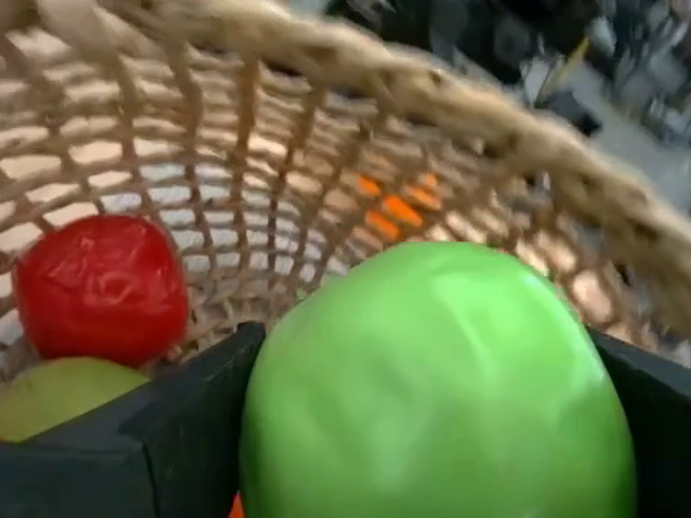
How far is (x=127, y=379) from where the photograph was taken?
19.6 cm

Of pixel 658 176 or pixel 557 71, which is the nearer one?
pixel 557 71

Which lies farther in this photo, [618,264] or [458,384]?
[618,264]

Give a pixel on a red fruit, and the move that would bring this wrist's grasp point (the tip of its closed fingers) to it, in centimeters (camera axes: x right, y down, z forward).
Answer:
[100,285], offset (-12.6, -0.7, 10.5)

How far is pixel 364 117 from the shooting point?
15.9 cm

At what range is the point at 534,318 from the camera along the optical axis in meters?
0.08

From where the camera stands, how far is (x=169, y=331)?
0.23 meters

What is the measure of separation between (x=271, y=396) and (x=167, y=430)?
0.058 feet

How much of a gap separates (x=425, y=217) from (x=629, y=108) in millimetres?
4884

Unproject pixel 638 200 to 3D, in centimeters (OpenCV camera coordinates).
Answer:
(8.2, -1.6, 12.4)

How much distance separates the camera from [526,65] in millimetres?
262

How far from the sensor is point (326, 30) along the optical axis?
0.395ft

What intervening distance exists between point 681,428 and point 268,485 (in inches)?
2.57

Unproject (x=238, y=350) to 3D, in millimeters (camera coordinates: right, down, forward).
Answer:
(-20, 17, 91)

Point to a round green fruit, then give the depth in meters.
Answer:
[434, 380], 0.069 meters

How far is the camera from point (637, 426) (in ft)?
0.26

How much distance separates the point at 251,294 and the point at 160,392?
0.22 metres

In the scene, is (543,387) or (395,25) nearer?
(543,387)

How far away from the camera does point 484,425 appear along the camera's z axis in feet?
0.22
